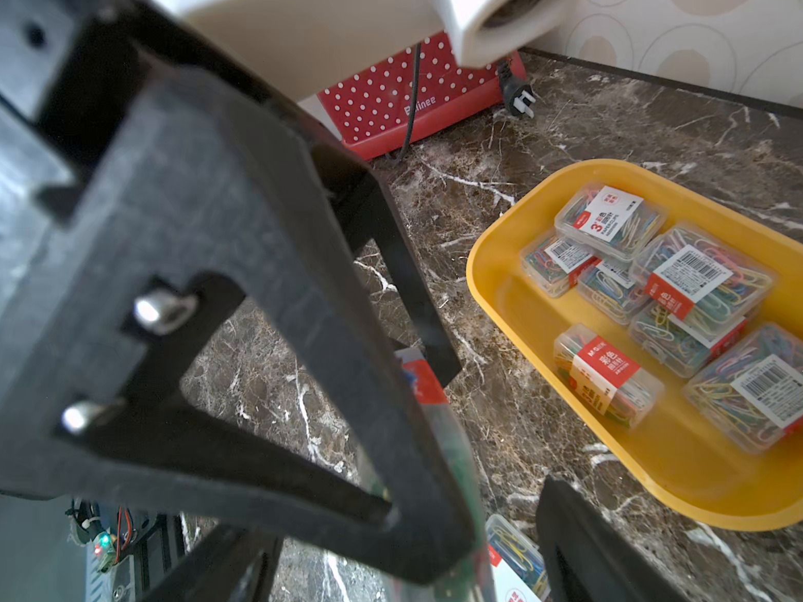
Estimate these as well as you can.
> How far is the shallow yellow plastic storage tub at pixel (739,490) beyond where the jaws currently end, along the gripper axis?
7.9cm.
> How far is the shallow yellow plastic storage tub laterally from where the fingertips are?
19.9cm right.
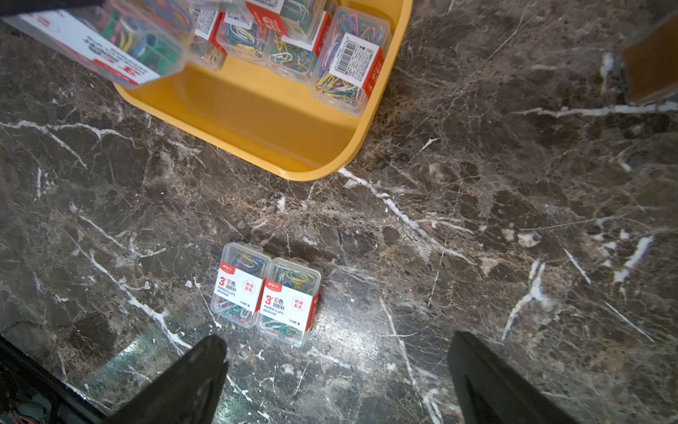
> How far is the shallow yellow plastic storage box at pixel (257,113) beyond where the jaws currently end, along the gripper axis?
19.6cm.
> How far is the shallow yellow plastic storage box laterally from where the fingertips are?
8.5cm left.
